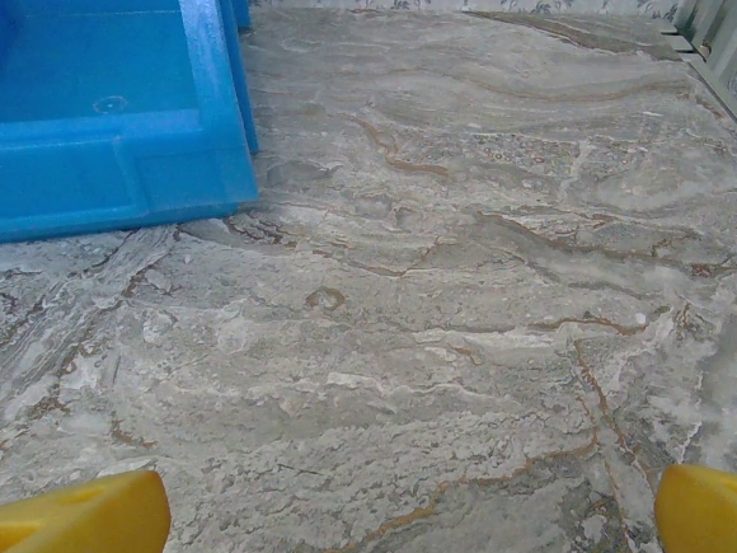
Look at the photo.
Is the gap between the fingertips and the blue tray at (128,127) smaller than 0.07 metres? (Y/N)
N
